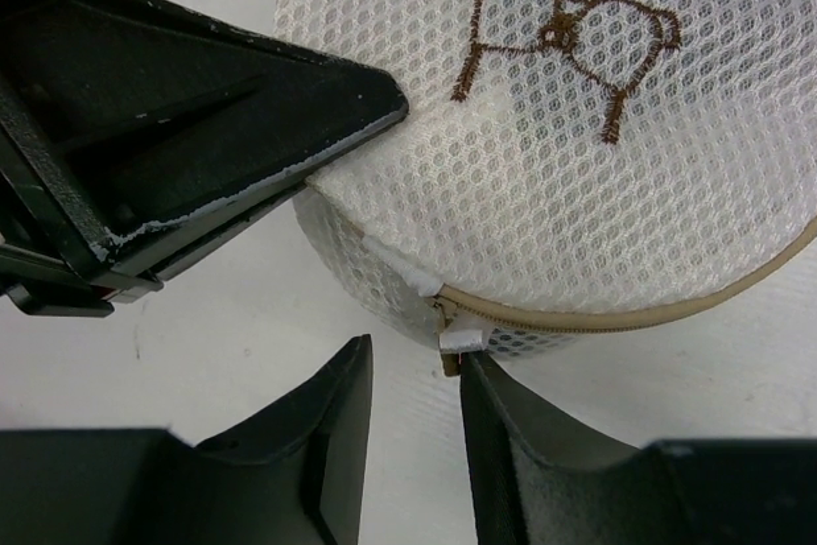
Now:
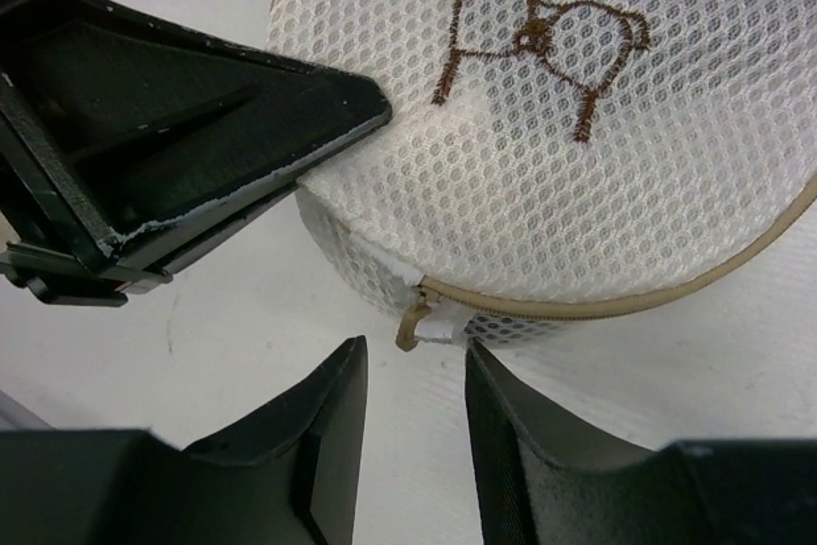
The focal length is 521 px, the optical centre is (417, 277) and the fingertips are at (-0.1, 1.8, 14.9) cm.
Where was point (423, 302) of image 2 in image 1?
[438, 314]
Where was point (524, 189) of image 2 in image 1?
[549, 192]
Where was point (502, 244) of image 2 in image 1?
[525, 250]
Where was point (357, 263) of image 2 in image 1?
[359, 270]
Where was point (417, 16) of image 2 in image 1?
[436, 7]
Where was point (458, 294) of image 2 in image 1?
[479, 306]
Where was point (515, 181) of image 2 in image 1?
[540, 183]
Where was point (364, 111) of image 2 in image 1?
[381, 106]
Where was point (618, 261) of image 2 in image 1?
[646, 269]
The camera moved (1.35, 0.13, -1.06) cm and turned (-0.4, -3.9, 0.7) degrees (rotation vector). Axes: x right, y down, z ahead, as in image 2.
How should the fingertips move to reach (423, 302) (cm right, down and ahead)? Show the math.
In image 1: (438, 314)
Lens distortion: small
Corrected for the turn = (438, 314) rotated by (0.4, 3.9, -0.7) degrees = (474, 310)
Parallax in x = 474 - 423 = 51 px
Pixels from centre = 474 - 417 = 57 px
Depth = (focal length · move right - pixels from centre · move ahead) / parallax = (521 · 1.35 - 57 · (-1.06)) / 51 = (703.35 - (-60.42)) / 51 = 763.77 / 51 = 15.0 cm
Right of the camera = (x - centre x) · depth / focal length = (423 - 417) · 15.0 / 521 = 0.2 cm
Down from the camera = (y - centre y) · depth / focal length = (302 - 277) · 15.0 / 521 = 0.7 cm
From the fingertips = (right, down, depth) - fingertips = (0.2, 0.7, 15.0) - (-0.1, 1.8, 14.9) = (0.3, -1.1, 0.1) cm
If I closed now, would that point be between the fingertips? maybe
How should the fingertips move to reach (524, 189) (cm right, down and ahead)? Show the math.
In image 1: (549, 192)
Lens distortion: small
Corrected for the turn = (549, 192) rotated by (0.4, 3.9, -0.7) degrees = (587, 185)
Parallax in x = 587 - 524 = 63 px
Pixels from centre = 587 - 417 = 170 px
Depth = (focal length · move right - pixels from centre · move ahead) / parallax = (521 · 1.35 - 170 · (-1.06)) / 63 = (703.35 - (-180.2)) / 63 = 883.55 / 63 = 14.0 cm
Right of the camera = (x - centre x) · depth / focal length = (524 - 417) · 14.0 / 521 = 2.9 cm
Down from the camera = (y - centre y) · depth / focal length = (189 - 277) · 14.0 / 521 = -2.4 cm
From the fingertips = (right, down, depth) - fingertips = (2.9, -2.4, 14.0) - (-0.1, 1.8, 14.9) = (3.0, -4.2, -0.9) cm
If I closed now, would that point be between the fingertips? no
